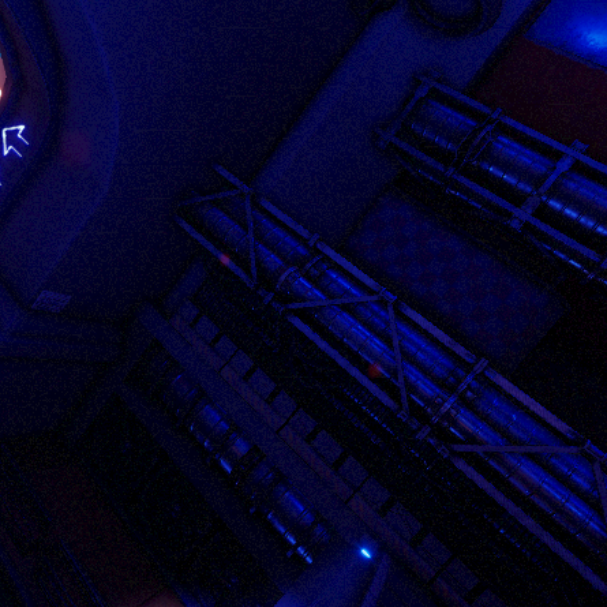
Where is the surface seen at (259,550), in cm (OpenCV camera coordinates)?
(-120, 676, 1187)

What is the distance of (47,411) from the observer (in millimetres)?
13613

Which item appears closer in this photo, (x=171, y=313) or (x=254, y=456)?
(x=254, y=456)

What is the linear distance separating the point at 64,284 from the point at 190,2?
24.8 feet

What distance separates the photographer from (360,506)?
36.9ft

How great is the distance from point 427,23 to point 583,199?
658 centimetres

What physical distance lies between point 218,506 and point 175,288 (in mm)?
7253

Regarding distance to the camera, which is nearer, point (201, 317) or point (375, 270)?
point (201, 317)

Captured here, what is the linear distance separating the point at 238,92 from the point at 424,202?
7.78 metres

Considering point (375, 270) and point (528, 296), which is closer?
point (528, 296)

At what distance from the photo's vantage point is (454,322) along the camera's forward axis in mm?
14474

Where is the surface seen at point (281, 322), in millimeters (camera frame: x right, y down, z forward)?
(-719, 620, 14159)

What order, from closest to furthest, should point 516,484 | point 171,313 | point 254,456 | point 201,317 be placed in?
point 516,484
point 254,456
point 201,317
point 171,313

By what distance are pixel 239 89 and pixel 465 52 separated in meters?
8.37

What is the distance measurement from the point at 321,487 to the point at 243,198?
8.89 meters

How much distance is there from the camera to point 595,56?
50.1 ft

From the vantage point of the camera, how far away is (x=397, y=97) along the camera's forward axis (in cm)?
1490

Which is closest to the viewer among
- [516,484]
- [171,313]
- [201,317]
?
[516,484]

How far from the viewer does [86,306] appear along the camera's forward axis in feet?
41.7

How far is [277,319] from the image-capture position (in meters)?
14.0

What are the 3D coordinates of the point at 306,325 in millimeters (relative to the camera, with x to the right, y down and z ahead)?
(61, 557, 11145)

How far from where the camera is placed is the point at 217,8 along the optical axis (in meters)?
10.0

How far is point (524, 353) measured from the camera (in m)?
14.5
